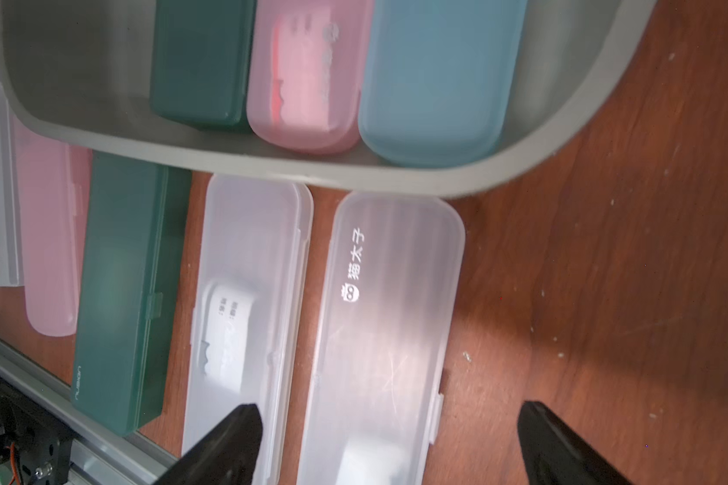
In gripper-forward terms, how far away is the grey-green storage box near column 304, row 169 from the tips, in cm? 5.5 cm
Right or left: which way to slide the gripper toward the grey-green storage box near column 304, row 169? Left
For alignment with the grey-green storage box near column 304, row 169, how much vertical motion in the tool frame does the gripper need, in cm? 6.5 cm up
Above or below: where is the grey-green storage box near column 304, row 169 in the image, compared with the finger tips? Above
